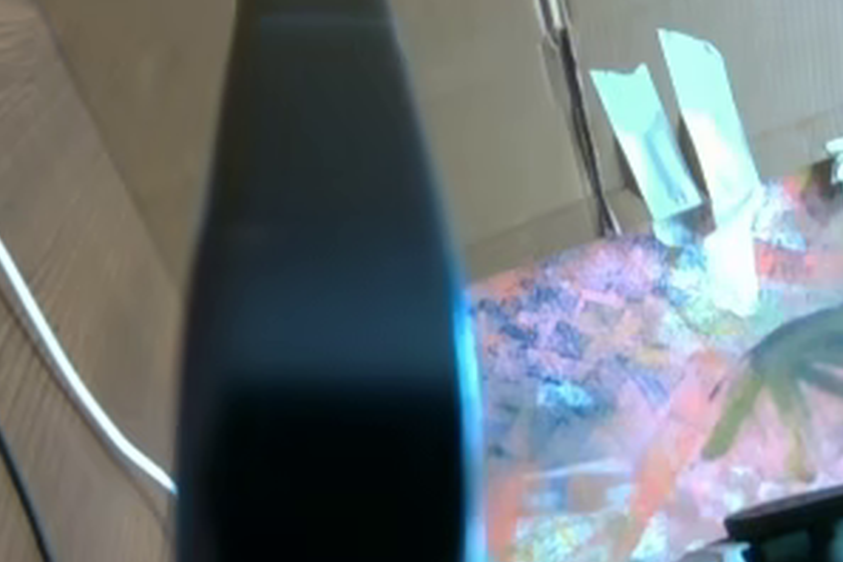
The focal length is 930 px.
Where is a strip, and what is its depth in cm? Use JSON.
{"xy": [625, 89], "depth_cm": 88.5}
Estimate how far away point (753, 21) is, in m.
0.858
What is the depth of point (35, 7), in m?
0.823
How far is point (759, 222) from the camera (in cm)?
96.2
